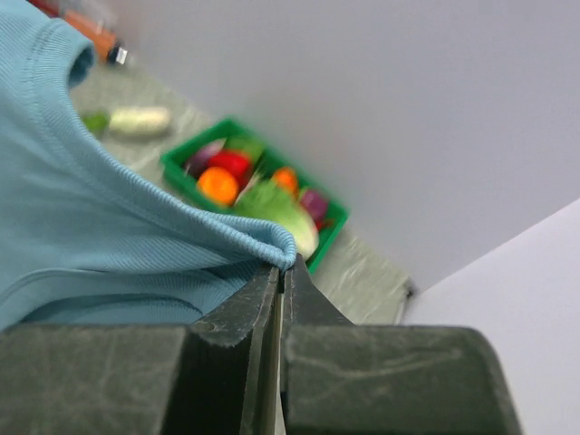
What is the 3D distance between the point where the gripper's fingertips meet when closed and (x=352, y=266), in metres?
0.693

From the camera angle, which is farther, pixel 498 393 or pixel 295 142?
pixel 295 142

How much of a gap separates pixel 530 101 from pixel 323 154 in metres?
0.394

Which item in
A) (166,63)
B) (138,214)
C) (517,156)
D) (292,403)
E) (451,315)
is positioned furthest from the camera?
(166,63)

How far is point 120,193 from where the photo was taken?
136 millimetres

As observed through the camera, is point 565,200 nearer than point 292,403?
No

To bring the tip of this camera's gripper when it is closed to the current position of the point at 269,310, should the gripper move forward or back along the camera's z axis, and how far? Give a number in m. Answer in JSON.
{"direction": "back", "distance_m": 0.061}

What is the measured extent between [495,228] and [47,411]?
0.791 m

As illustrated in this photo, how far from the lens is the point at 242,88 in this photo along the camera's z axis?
31.49 inches

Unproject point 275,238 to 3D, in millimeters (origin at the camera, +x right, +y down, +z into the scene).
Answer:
(-9, 9, 139)

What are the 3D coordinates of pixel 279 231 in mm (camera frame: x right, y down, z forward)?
(-7, 6, 139)

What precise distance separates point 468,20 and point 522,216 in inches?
14.24

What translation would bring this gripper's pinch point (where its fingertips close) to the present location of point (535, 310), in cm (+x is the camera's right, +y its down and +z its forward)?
(35.8, 12.2, 37.3)

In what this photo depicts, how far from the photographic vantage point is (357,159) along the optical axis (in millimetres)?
764

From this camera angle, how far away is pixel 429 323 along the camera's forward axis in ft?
2.474

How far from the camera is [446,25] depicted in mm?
553

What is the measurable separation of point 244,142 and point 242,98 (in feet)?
0.353

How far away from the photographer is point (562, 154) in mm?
574

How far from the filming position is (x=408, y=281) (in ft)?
2.896

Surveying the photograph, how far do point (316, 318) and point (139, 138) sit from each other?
778mm

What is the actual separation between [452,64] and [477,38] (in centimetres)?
4.9

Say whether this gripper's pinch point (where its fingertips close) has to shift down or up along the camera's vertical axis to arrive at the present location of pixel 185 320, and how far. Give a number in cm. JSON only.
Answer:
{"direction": "down", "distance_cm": 2.9}

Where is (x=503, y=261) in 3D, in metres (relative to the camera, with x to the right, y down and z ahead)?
(0.390, 0.087, 0.668)

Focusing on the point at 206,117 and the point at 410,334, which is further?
the point at 206,117

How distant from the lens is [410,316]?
84.0 centimetres

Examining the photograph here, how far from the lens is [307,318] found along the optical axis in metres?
0.081

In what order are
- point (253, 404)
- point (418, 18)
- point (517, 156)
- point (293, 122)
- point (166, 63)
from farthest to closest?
point (166, 63)
point (293, 122)
point (517, 156)
point (418, 18)
point (253, 404)
